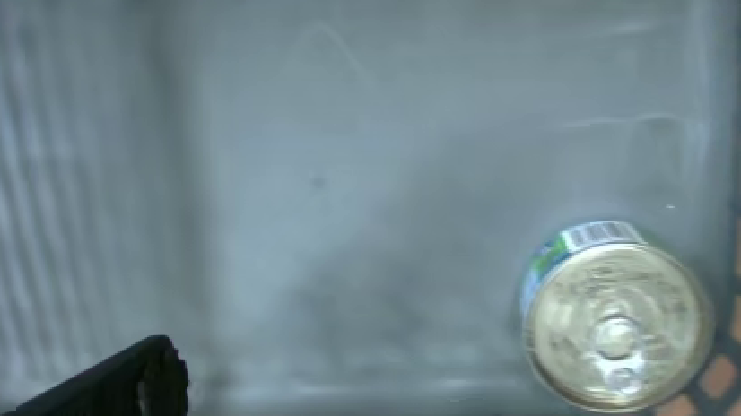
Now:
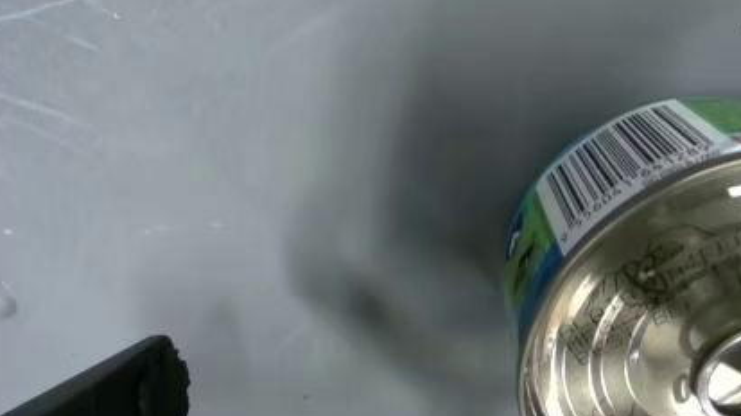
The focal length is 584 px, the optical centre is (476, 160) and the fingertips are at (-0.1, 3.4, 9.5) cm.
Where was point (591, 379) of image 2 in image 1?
[557, 312]
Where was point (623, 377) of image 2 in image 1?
[568, 317]
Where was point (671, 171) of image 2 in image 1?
[618, 241]
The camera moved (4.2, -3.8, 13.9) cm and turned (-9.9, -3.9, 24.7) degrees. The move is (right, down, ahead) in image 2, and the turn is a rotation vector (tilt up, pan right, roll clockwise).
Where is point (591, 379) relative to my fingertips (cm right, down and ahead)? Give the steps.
Same point in image 1: (557, 312)
Lens distortion: small
Without the rotation = (557, 312) rotated by (9.9, 3.9, -24.7) degrees = (629, 157)
Shift in y = 157 - 379 = -222 px
Pixels from centre = 157 - 160 = -3 px
Depth = (focal length * move down - pixels from centre * move ahead) / shift = (584 * (-3.8) - (-3) * 13.9) / (-222) = (-2219.2 - (-41.7)) / (-222) = -2177.5 / (-222) = 9.8 cm
Right of the camera = (x - centre x) * depth / focal length = (591 - 476) * 9.8 / 584 = 1.9 cm
Down from the camera = (y - centre y) * depth / focal length = (379 - 160) * 9.8 / 584 = 3.7 cm
Offset = (right, down, depth) - fingertips = (1.9, 3.7, 9.8) - (-0.1, 3.4, 9.5) = (2.0, 0.3, 0.3) cm
Is that point where the fingertips would close? maybe
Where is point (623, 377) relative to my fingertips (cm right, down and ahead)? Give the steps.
Same point in image 1: (568, 317)
Lens distortion: small
Without the rotation = (568, 317) rotated by (9.9, 3.9, -24.7) degrees = (641, 157)
Shift in y = 157 - 377 = -220 px
Pixels from centre = 157 - 160 = -3 px
Depth = (focal length * move down - pixels from centre * move ahead) / shift = (584 * (-3.8) - (-3) * 13.9) / (-220) = (-2219.2 - (-41.7)) / (-220) = -2177.5 / (-220) = 9.9 cm
Right of the camera = (x - centre x) * depth / focal length = (623 - 476) * 9.9 / 584 = 2.5 cm
Down from the camera = (y - centre y) * depth / focal length = (377 - 160) * 9.9 / 584 = 3.7 cm
Offset = (right, down, depth) - fingertips = (2.5, 3.7, 9.9) - (-0.1, 3.4, 9.5) = (2.6, 0.3, 0.4) cm
Is that point where the fingertips would close? maybe
